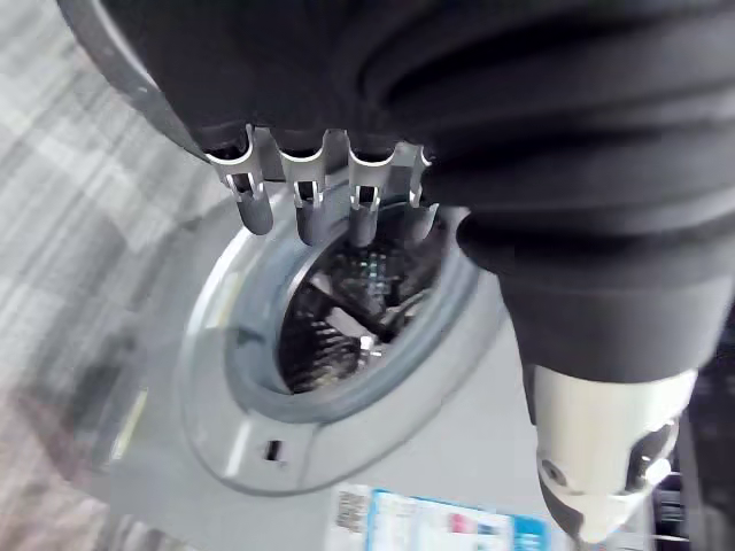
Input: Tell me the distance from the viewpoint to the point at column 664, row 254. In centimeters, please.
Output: 4.7 centimeters
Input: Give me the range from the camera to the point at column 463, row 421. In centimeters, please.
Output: 21.0 centimeters
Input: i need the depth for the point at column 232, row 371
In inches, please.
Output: 16.6 inches
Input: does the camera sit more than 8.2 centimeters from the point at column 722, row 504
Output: Yes
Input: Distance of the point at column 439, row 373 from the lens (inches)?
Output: 9.4 inches
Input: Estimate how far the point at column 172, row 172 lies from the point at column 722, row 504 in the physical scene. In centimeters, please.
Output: 89.1 centimeters
